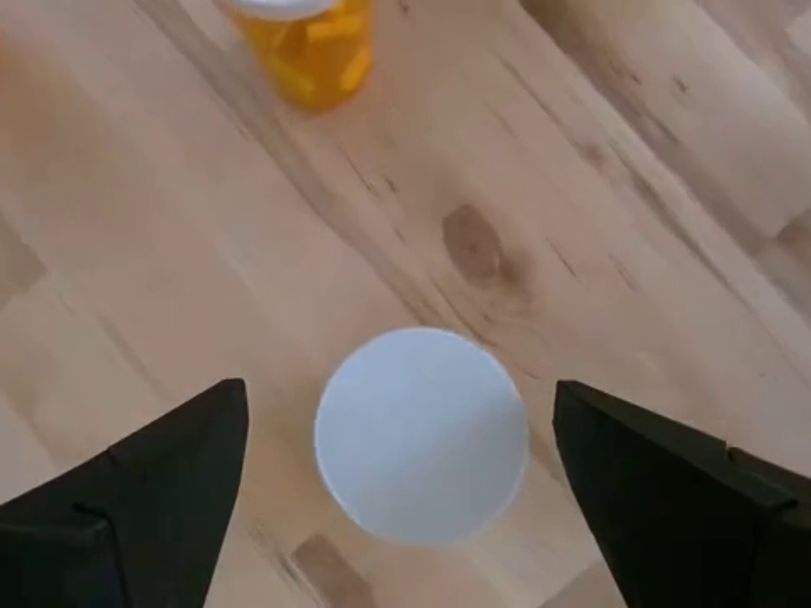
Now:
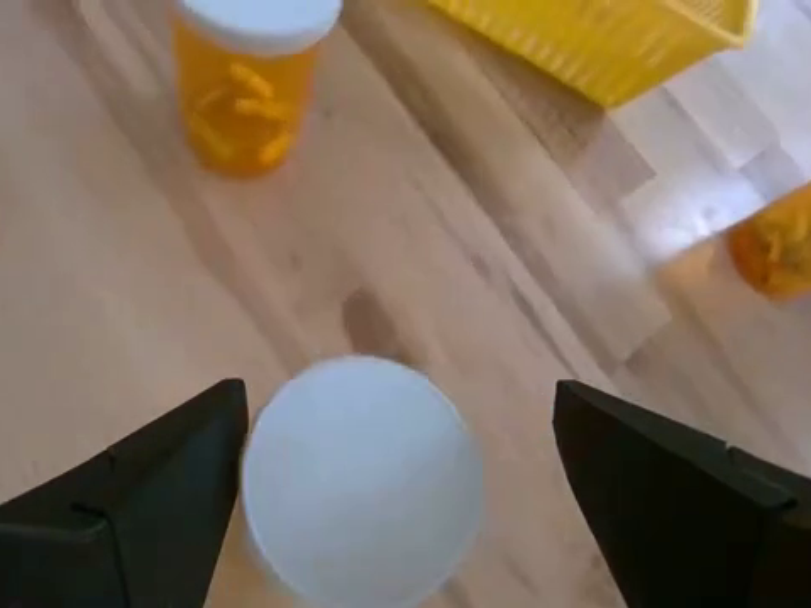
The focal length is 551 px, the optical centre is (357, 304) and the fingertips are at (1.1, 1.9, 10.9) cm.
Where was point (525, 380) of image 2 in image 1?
[645, 281]
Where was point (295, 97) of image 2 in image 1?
[366, 3]
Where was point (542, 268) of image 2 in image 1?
[667, 143]
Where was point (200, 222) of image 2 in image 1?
[295, 163]
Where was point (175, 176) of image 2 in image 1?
[266, 122]
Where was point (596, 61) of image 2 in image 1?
out of view
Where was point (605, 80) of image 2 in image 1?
out of view
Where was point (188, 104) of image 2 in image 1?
[264, 45]
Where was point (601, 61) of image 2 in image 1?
out of view
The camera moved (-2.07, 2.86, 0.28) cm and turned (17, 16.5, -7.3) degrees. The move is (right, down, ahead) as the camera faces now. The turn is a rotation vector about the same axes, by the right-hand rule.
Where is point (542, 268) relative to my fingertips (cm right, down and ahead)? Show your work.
Match in image 1: (667, 143)
Lens distortion: small
Corrected for the turn = (667, 143) rotated by (-17, -16.5, 7.3) degrees = (482, 345)
Shift in y = 345 - 268 = 77 px
Pixels from centre = 345 - 304 = 41 px
Depth = (focal length * move down - pixels from centre * move ahead) / shift = (551 * 2.86 - 41 * 0.28) / 77 = (1575.86 - 11.48) / 77 = 1564.38 / 77 = 20.3 cm
Right of the camera = (x - centre x) * depth / focal length = (542 - 357) * 20.3 / 551 = 6.8 cm
Down from the camera = (y - centre y) * depth / focal length = (268 - 304) * 20.3 / 551 = -1.3 cm
Offset = (right, down, depth) - fingertips = (6.8, -1.3, 20.3) - (1.1, 1.9, 10.9) = (5.7, -3.2, 9.4) cm
Between the fingers? no
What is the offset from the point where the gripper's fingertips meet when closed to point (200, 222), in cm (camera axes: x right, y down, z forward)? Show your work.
Match in image 1: (295, 163)
Lens distortion: small
Corrected for the turn = (295, 163) rotated by (-17, -16.5, 7.3) degrees = (138, 309)
Shift in y = 309 - 222 = 87 px
Pixels from centre = 309 - 304 = 5 px
Depth = (focal length * move down - pixels from centre * move ahead) / shift = (551 * 2.86 - 5 * 0.28) / 87 = (1575.86 - 1.4) / 87 = 1574.46 / 87 = 18.1 cm
Right of the camera = (x - centre x) * depth / focal length = (200 - 357) * 18.1 / 551 = -5.2 cm
Down from the camera = (y - centre y) * depth / focal length = (222 - 304) * 18.1 / 551 = -2.7 cm
Offset = (right, down, depth) - fingertips = (-5.2, -2.7, 18.1) - (1.1, 1.9, 10.9) = (-6.3, -4.6, 7.2) cm
Between the fingers? no
